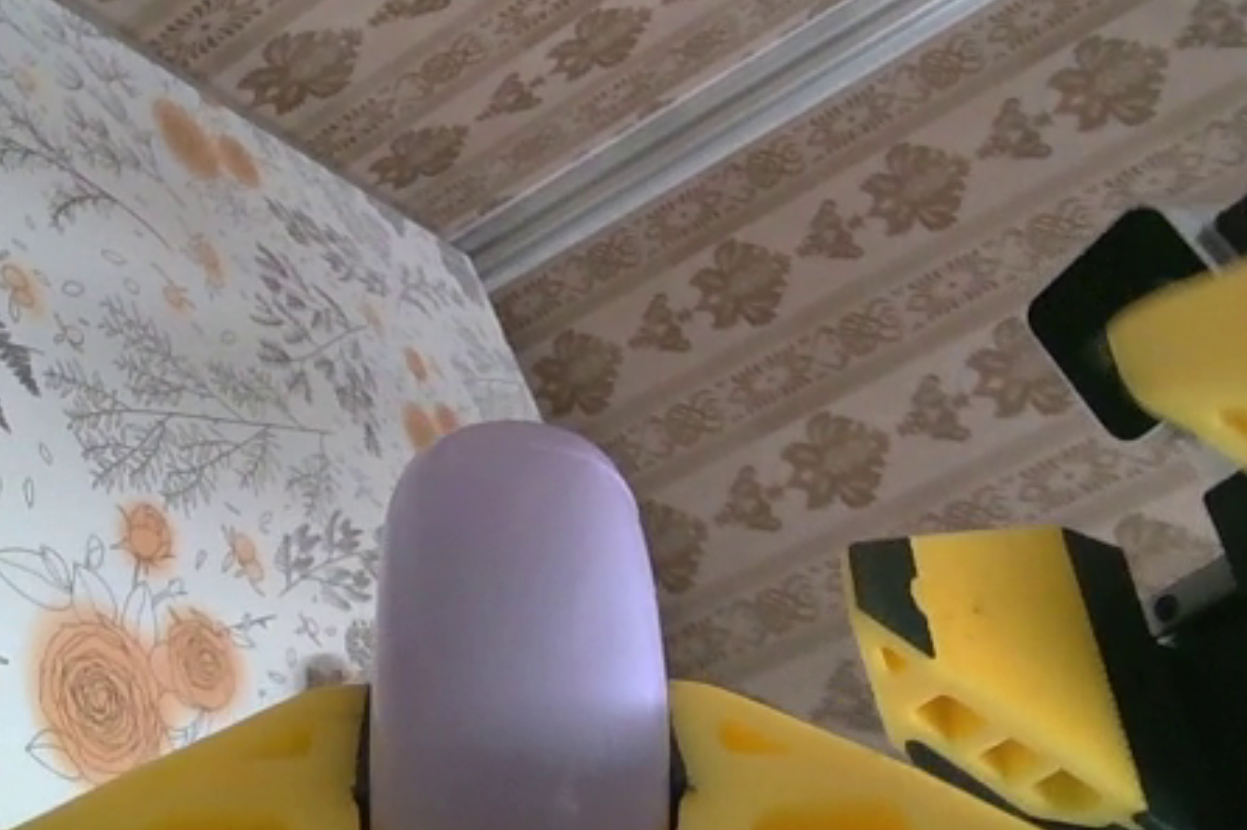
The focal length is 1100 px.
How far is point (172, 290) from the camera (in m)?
0.395
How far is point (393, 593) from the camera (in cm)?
7.6
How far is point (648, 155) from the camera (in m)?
0.803
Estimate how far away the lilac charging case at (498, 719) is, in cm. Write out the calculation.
Real size ≈ 1.9 cm
Edge pixels: (371, 719), (668, 719)
Apparent size = 668 − 371 = 297 px
Distance from the camera = focal length × real size / apparent size = 1100 × 1.9 / 297 = 7.0 cm
